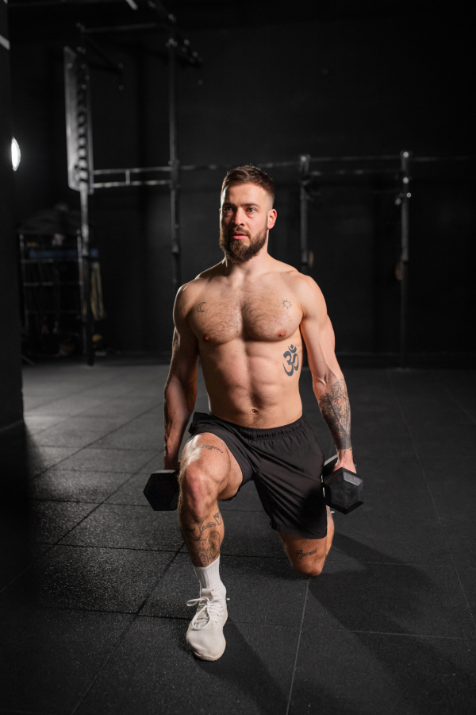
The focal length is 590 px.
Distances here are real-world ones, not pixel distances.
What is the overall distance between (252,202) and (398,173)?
5.72 m

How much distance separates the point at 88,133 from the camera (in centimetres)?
715

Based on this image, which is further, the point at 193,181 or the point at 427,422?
the point at 193,181

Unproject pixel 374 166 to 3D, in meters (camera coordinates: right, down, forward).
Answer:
(1.76, -2.47, 7.58)

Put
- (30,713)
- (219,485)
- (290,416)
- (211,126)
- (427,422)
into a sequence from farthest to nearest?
(211,126) → (427,422) → (290,416) → (219,485) → (30,713)

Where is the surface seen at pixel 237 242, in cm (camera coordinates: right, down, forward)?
(0, -36, 182)

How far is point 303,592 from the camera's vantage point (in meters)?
1.85

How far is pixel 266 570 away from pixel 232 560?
14cm

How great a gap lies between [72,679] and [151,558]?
68 cm

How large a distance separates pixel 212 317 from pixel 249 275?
191 mm

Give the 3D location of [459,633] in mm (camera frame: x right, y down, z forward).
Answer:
(611, 759, 1611)

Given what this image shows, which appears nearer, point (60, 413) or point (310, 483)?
point (310, 483)

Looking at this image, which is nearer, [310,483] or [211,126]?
[310,483]

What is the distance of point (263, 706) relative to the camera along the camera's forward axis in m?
1.33

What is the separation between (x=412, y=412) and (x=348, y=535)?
2.35 meters

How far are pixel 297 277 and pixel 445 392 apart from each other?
3.77 metres

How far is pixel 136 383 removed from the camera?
19.8 ft

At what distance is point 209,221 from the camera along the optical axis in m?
7.95

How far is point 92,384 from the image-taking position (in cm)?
605

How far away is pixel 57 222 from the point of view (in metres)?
7.77

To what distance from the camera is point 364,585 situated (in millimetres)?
1890

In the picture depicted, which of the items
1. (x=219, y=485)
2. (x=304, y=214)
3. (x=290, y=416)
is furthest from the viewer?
(x=304, y=214)

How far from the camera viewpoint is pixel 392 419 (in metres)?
4.26
